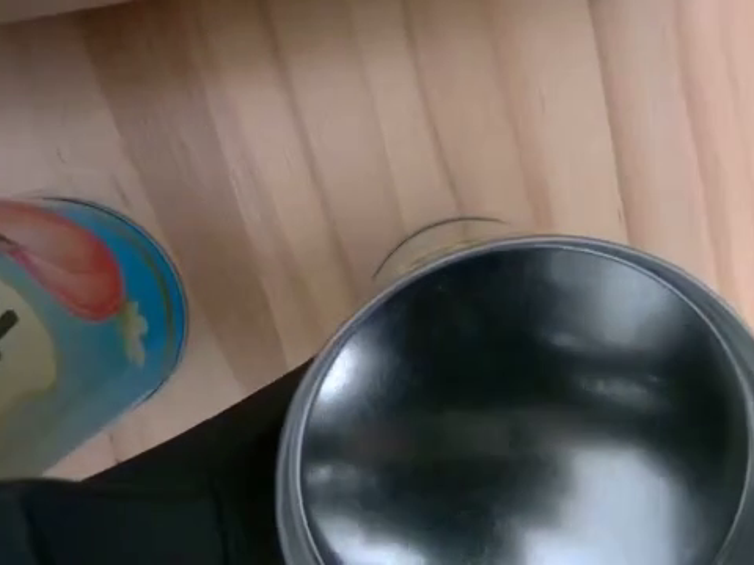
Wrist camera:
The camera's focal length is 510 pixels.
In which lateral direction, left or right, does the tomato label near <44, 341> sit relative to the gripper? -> Pretty sure it's left.
